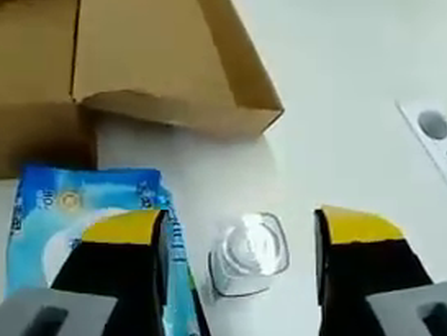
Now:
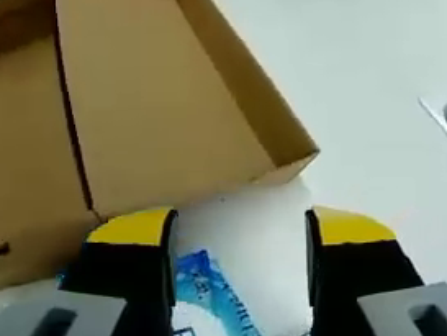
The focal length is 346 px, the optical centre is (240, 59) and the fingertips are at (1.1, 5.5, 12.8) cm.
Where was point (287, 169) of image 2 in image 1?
[248, 115]
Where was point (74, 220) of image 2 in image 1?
[53, 103]
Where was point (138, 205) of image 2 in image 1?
[110, 97]
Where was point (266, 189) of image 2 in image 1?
[233, 139]
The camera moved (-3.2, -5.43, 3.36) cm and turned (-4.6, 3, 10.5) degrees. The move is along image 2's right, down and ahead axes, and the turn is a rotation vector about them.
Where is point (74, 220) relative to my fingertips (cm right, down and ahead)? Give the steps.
Match in image 1: (53, 103)
Lens distortion: too large to triangulate
Depth ≈ 15.8 cm
Right of the camera ≈ -9.1 cm
Down from the camera ≈ 8.8 cm
Offset = (right, down, depth) - fingertips = (-9.1, 8.8, 15.8) - (1.1, 5.5, 12.8) = (-10.2, 3.3, 3.0) cm
If I closed now, would that point be between the fingertips? no
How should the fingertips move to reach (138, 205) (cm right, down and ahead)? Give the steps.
Match in image 1: (110, 97)
Lens distortion: too large to triangulate
Depth ≈ 18.1 cm
Right of the camera ≈ -5.9 cm
Down from the camera ≈ 8.4 cm
Offset = (right, down, depth) - fingertips = (-5.9, 8.4, 18.1) - (1.1, 5.5, 12.8) = (-7.0, 2.9, 5.3) cm
If I closed now, would that point be between the fingertips? no
